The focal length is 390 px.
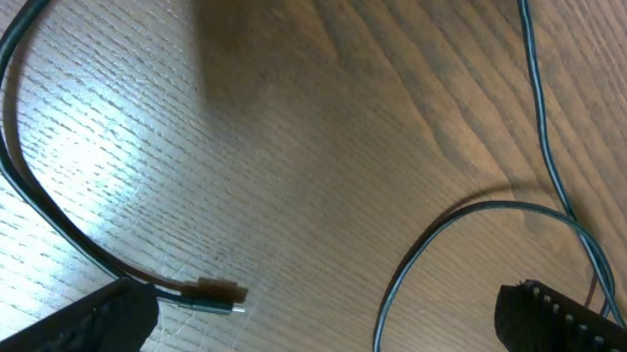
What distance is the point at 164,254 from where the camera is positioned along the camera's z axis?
0.194 meters

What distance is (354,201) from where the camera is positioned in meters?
0.208

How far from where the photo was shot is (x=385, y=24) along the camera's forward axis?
17.5cm

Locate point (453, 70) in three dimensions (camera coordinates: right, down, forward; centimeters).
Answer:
(7.0, -5.3, 19.2)

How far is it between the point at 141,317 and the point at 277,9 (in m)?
0.125

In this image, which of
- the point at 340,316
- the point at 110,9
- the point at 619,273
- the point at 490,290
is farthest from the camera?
the point at 619,273

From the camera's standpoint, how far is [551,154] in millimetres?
227

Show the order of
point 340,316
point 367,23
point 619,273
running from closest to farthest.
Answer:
point 367,23 → point 340,316 → point 619,273

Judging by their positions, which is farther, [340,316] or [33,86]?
[340,316]

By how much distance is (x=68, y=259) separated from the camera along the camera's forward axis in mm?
183

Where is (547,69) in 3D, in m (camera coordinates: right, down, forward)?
(0.127, -0.058, 0.205)

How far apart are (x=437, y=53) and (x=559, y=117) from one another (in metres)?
0.092

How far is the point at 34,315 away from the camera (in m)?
0.190

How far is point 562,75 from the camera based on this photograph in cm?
20.8

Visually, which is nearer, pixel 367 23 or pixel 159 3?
pixel 159 3

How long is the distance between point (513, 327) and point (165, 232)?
152 mm

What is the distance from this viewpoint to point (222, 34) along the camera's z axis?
162mm

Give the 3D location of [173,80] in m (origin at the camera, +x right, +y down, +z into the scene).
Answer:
(-0.058, -0.040, 0.164)

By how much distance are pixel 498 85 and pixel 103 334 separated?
0.200 meters

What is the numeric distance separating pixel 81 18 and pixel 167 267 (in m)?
0.116

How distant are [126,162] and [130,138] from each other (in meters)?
0.011

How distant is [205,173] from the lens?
0.183m

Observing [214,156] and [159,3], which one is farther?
[214,156]
